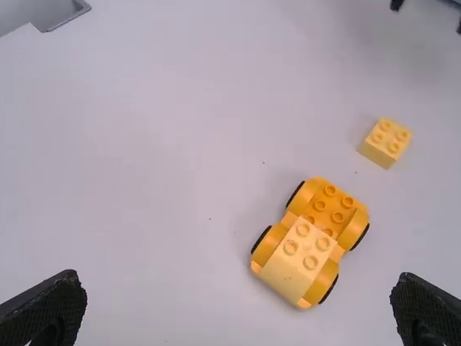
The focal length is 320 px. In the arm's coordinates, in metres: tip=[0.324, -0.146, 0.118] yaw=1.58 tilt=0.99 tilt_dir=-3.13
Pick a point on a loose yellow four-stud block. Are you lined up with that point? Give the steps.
Loose yellow four-stud block: at (382, 145)
Where the gripper would land if lowered straight down: (240, 332)
Offset right in the picture ~ 0.128 m
Offset up in the picture ~ 0.146 m
Picture right, in the arm's axes = (cos(yaw), sin(yaw)) = (cos(1.58), sin(1.58)) = (-0.009, 1.000)
Picture up, in the arm's axes = (-sin(yaw), cos(yaw)) = (-1.000, -0.009)
Move = offset right * picture right + offset up * picture up = 0.128 * (-0.009, 1.000) + 0.146 * (-1.000, -0.009) = (-0.147, 0.127) m
New position = tip + move = (0.324, -0.146) + (-0.147, 0.127) = (0.177, -0.019) m
Length of the move = sqrt((-0.147)**2 + 0.127**2) = 0.194 m
Lined up (within 0.02 m)? 0.194 >= 0.02, so no
